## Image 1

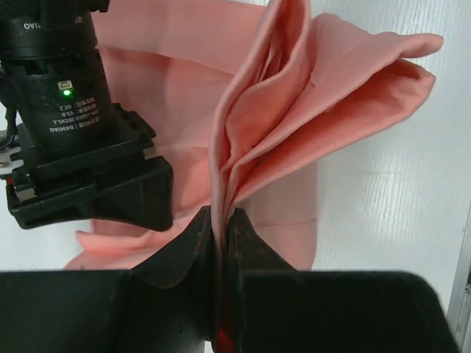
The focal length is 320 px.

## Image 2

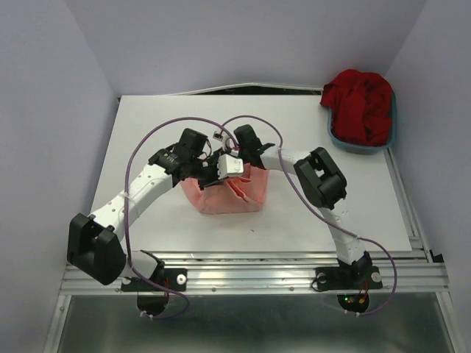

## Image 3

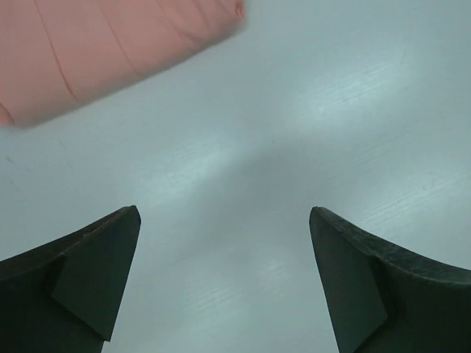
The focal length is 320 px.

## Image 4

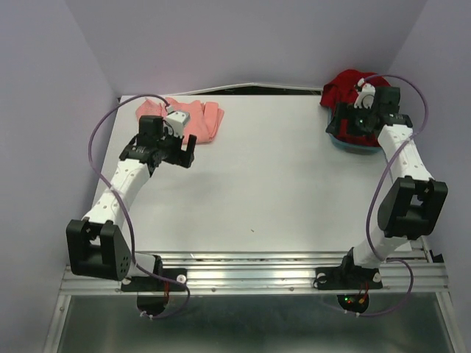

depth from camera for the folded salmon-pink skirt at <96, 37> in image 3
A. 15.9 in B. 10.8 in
B. 10.8 in
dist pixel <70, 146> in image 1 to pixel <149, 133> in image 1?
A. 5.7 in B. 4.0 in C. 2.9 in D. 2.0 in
D. 2.0 in
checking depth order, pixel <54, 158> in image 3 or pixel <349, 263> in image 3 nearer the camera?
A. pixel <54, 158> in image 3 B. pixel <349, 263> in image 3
B. pixel <349, 263> in image 3
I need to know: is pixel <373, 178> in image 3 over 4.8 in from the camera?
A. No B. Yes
B. Yes
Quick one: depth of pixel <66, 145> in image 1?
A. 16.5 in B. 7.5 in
B. 7.5 in
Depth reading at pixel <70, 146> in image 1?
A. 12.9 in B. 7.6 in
B. 7.6 in
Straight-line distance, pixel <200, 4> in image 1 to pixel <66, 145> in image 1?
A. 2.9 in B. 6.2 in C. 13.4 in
B. 6.2 in
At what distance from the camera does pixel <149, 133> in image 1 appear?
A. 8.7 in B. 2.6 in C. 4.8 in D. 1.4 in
A. 8.7 in
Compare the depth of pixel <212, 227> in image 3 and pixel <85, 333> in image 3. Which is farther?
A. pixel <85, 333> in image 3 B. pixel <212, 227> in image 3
B. pixel <212, 227> in image 3
